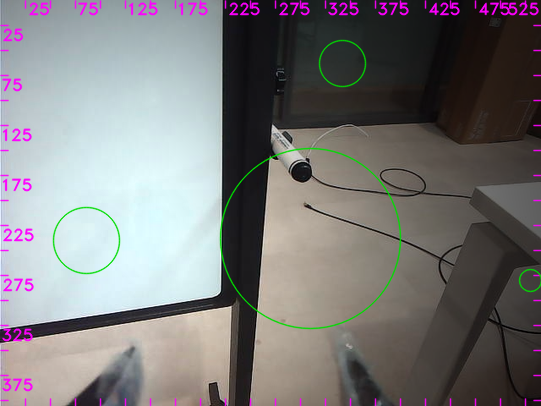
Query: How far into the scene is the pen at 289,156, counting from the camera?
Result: around 27.5 centimetres
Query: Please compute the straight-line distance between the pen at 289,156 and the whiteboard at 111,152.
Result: around 13.1 centimetres
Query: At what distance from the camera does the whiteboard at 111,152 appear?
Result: around 28.3 centimetres
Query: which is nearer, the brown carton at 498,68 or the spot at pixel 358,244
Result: the spot at pixel 358,244
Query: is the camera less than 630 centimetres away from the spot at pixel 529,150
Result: yes
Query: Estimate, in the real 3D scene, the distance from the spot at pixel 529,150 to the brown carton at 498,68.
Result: around 70.4 centimetres
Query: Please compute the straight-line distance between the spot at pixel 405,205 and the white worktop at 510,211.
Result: around 146.8 centimetres
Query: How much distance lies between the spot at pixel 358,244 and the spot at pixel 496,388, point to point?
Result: around 65.8 centimetres
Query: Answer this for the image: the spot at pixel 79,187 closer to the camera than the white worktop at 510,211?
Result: yes
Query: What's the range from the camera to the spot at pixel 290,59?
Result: around 227.5 centimetres
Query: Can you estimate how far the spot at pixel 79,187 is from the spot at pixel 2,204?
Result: around 5.4 centimetres
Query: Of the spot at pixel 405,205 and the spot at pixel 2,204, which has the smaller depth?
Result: the spot at pixel 2,204
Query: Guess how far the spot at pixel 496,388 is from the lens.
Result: around 107.1 centimetres
